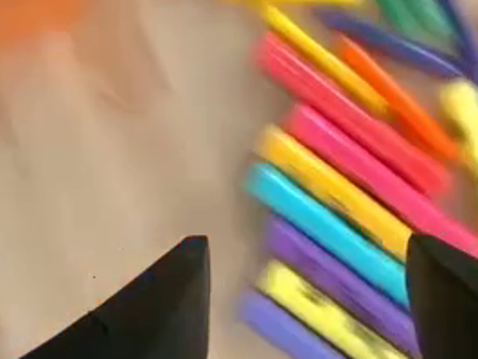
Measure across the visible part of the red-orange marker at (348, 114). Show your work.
True size ≈ 12.4 cm
Edges: (259, 45), (446, 191)
Size in the image = √((446 − 259)² + (191 − 45)²) = 237 px
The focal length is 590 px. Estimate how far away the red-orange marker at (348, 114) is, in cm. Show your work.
Depth = focal length × true size ÷ size in the image = 590 × 12.4 ÷ 237 = 30.9 cm
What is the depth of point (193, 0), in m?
0.317
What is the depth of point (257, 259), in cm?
31.1
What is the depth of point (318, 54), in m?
0.309
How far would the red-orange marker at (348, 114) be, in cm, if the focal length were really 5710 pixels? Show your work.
Depth = focal length × true size ÷ size in the image = 5710 × 12.4 ÷ 237 = 298.8 cm
